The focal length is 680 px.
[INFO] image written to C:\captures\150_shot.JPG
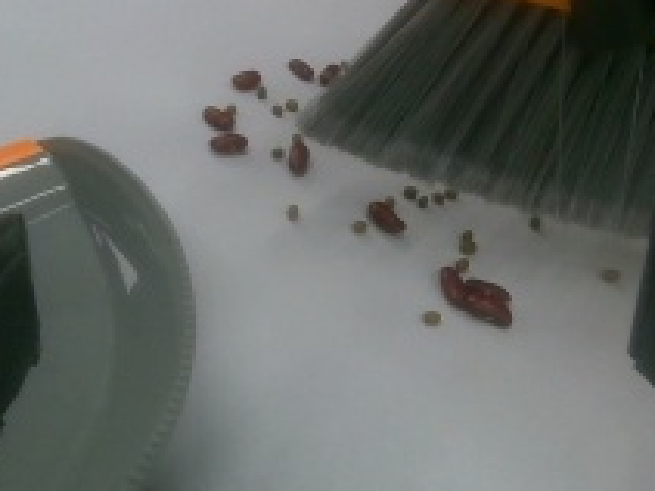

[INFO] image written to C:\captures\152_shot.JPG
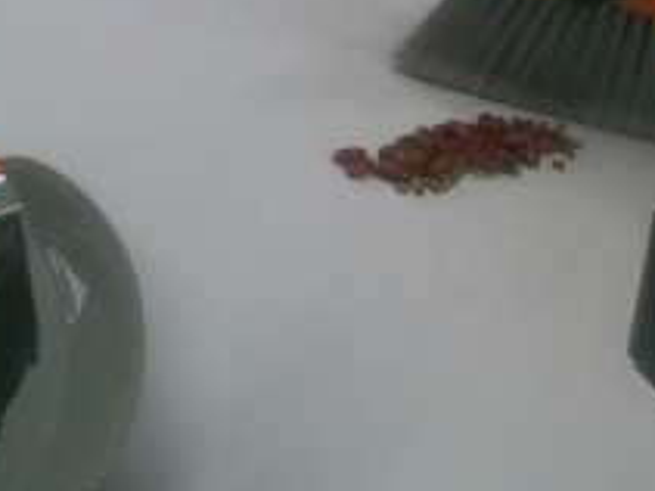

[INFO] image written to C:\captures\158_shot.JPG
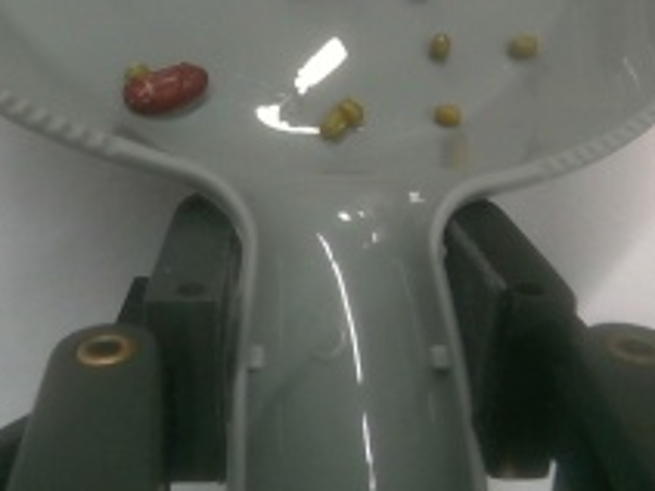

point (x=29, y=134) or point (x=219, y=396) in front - Point (x=219, y=396).
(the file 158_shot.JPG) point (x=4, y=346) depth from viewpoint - 12.9 cm.
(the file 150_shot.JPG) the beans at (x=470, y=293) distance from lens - 22.8 cm.
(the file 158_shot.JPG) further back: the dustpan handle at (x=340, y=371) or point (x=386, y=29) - Point (x=386, y=29).
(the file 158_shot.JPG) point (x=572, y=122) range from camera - 12.0 cm.
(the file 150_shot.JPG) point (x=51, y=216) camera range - 21.0 cm.
